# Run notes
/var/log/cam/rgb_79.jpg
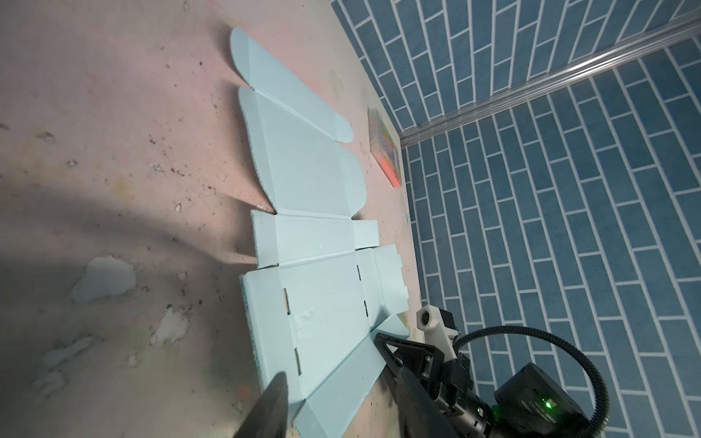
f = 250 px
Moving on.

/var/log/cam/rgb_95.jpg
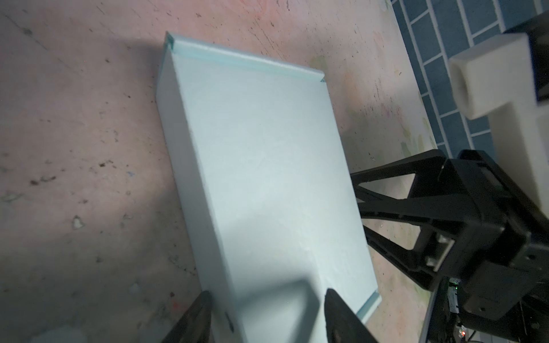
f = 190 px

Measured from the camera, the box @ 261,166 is 95 mm away.
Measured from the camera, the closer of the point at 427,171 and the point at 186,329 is the point at 186,329.
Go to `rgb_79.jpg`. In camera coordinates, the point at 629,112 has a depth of 560 mm.
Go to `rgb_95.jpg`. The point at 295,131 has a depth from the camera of 115 mm.
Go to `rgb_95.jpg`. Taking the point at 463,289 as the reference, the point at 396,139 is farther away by 196 mm.
